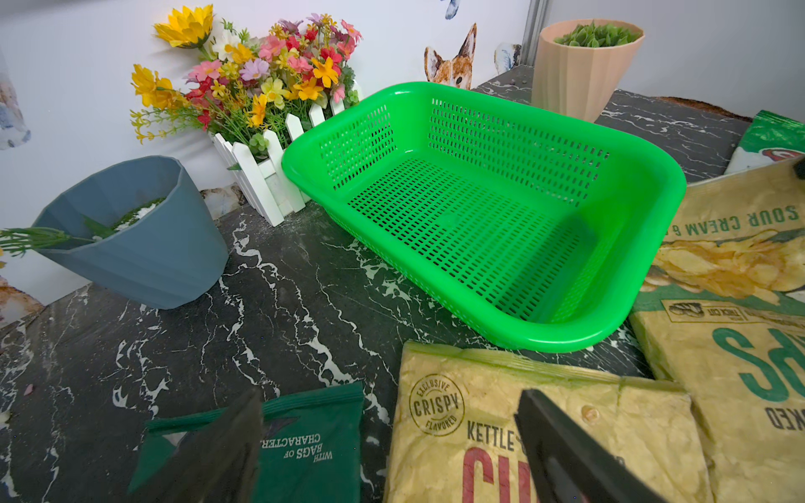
Sideways move to line up with the dark green bag at (308, 463), please.
Left 2.5 inches

Sideways move to line up with the green basket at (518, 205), please.
Right 6.7 inches

Sideways move to line up with the tan red-lettered CHIPS bag at (457, 458), please.
Right 1.8 inches

